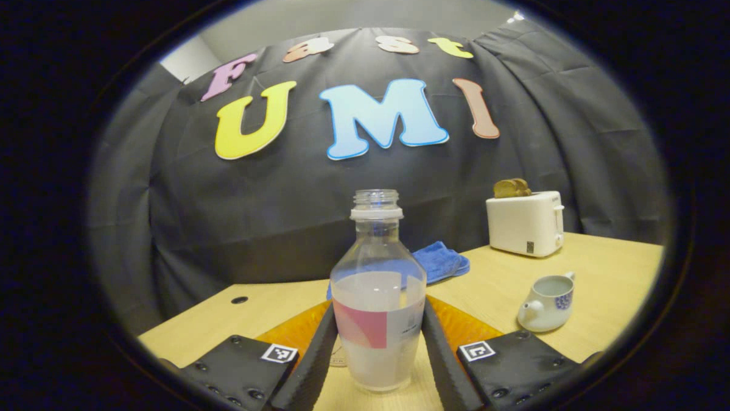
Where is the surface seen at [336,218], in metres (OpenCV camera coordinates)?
(-0.080, 0.041, 0.534)

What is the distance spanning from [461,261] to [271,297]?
20.50 inches

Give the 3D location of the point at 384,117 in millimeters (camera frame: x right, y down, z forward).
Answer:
(55, -302, 535)

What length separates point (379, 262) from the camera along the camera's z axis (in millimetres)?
104

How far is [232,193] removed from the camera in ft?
1.816

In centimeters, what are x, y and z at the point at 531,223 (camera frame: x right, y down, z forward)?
(38.9, 4.3, 33.2)

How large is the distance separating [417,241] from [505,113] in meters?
0.689

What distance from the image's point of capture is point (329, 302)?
0.130 metres

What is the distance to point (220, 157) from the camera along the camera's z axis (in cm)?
55.9

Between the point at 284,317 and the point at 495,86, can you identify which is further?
the point at 495,86

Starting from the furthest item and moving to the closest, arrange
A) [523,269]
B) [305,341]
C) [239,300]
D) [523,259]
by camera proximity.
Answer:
[239,300]
[523,259]
[523,269]
[305,341]

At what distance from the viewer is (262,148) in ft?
1.812

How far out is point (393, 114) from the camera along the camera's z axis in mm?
534

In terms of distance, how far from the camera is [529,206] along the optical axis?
1.096ft

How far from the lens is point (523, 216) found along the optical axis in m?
0.358

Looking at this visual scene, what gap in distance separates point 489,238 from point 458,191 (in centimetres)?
19.9

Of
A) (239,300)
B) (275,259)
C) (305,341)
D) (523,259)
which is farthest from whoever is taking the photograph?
(275,259)

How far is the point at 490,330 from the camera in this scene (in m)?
0.068

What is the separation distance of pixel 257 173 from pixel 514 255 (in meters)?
0.814

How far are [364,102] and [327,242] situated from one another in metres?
0.501

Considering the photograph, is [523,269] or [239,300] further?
[239,300]

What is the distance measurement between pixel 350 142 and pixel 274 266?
19.24 inches

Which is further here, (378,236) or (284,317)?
(284,317)
